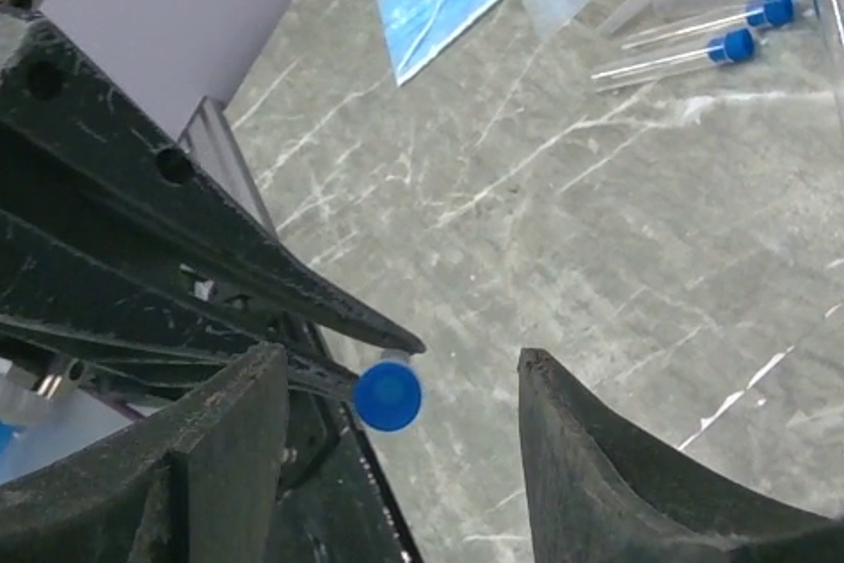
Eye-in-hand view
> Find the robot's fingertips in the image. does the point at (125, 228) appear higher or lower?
In the image, the point at (125, 228) appears higher than the robot's fingertips.
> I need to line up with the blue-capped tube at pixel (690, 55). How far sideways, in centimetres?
12.7cm to the right to line up with the blue-capped tube at pixel (690, 55).
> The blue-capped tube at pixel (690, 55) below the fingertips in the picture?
No.
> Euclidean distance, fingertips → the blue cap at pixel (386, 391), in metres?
The blue cap at pixel (386, 391) is 0.007m away.
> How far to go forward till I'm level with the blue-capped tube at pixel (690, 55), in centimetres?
The blue-capped tube at pixel (690, 55): 22.6cm.
